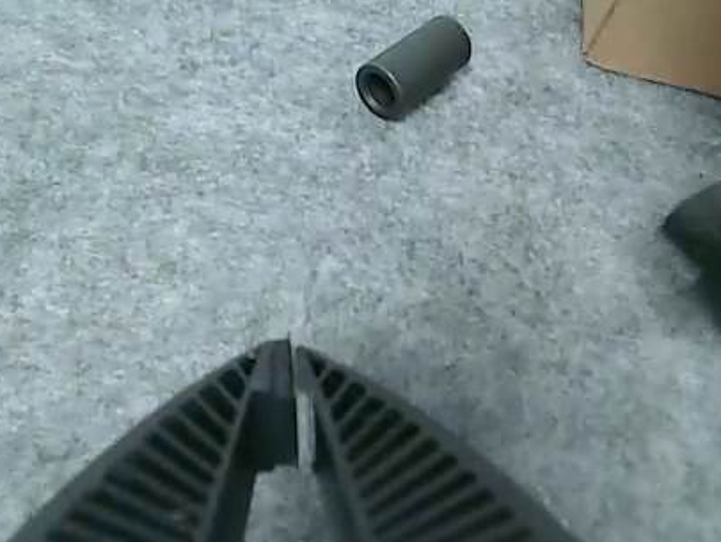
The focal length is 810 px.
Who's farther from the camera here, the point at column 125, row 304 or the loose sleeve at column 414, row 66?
Between the loose sleeve at column 414, row 66 and the point at column 125, row 304, the one that lies farther from the camera is the loose sleeve at column 414, row 66.
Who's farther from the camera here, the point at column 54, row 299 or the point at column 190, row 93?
Between the point at column 190, row 93 and the point at column 54, row 299, the one that lies farther from the camera is the point at column 190, row 93.
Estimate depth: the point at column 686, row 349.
From the viewpoint of this photo, the point at column 686, row 349 is 18.3 cm away.
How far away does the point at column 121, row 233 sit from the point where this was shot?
From the viewpoint of this photo, the point at column 121, row 233 is 16.8 cm away.
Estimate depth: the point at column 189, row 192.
From where the picture was taken, the point at column 189, row 192 is about 17.5 cm away.
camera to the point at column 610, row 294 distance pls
The image puts the point at column 610, row 294 at a depth of 18.3 cm.
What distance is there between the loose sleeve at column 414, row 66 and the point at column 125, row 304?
The distance of the loose sleeve at column 414, row 66 from the point at column 125, row 304 is about 8.6 cm.
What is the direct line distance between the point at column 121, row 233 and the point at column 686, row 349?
Going straight from the point at column 121, row 233 to the point at column 686, row 349 covers 12.5 cm.
